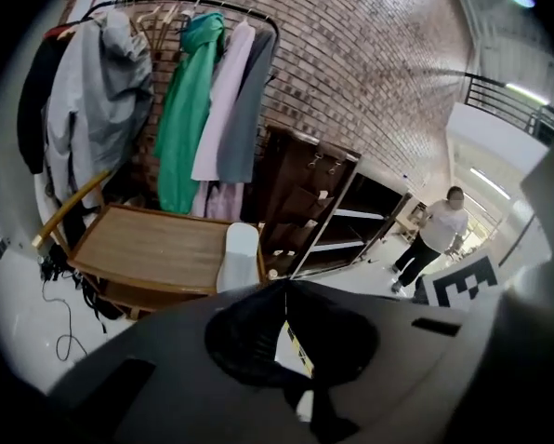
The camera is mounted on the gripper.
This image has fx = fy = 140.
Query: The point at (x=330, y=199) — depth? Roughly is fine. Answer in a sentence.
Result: The point at (x=330, y=199) lies at roughly 56 cm from the camera.
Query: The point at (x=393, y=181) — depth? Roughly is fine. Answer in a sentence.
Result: The point at (x=393, y=181) lies at roughly 69 cm from the camera.
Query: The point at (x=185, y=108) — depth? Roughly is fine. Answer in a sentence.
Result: The point at (x=185, y=108) lies at roughly 30 cm from the camera.
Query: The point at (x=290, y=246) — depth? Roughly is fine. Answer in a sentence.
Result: The point at (x=290, y=246) lies at roughly 75 cm from the camera.
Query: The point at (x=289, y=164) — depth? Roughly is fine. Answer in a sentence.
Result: The point at (x=289, y=164) lies at roughly 49 cm from the camera.
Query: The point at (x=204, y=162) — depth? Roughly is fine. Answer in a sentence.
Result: The point at (x=204, y=162) lies at roughly 40 cm from the camera.
